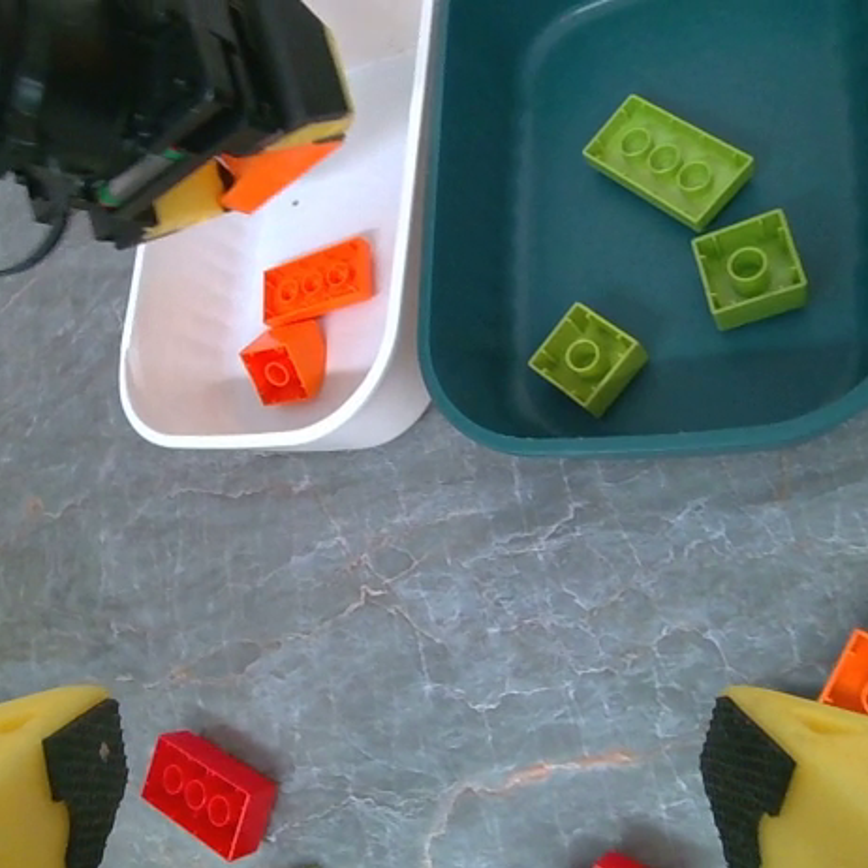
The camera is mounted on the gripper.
Query: Suppose a tracker confused the two and placed the green square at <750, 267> at the orange brick at <320, 282>'s location. In the image, is its error toward the left or right?
Result: left
Query: With x increasing rightward, is the step dx from the image centre to the green square positive?
Result: yes
Query: If air were blown at the green brick at <684, 170> from the outside inward toward the photo's middle, which way would the green brick at <684, 170> be pushed, left or right?
Result: left
Query: To tow the green brick at <684, 170> farther from the orange brick at <320, 282>, which way should the robot drag it, right or left?
Result: right
